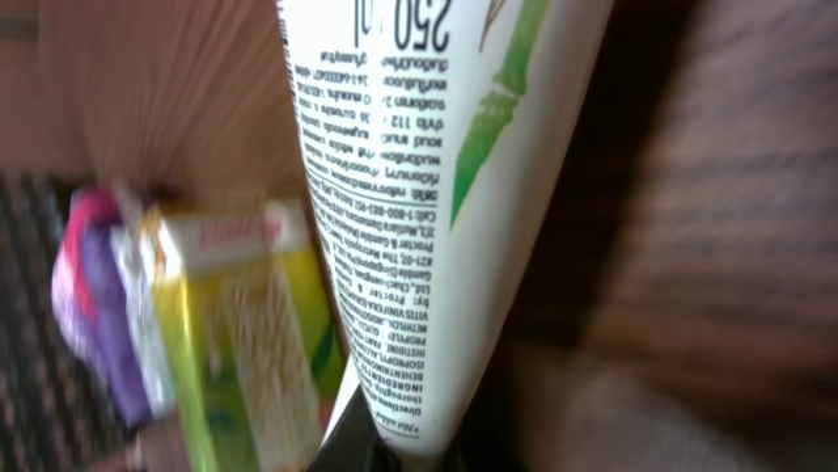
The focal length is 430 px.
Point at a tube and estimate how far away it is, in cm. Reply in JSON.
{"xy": [440, 83], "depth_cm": 4.6}
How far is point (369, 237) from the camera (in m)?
0.05
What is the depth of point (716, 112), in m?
0.07
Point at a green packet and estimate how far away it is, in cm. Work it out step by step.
Pixel: (252, 342)
Endpoints: (168, 353), (330, 315)
Span in pixels = sqrt((330 - 168)^2 + (353 - 315)^2) = 166 px
True span ≈ 5.6 cm
Depth = focal length * true span / span in pixels = 430 * 5.6 / 166 = 14.5 cm
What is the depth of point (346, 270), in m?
0.06
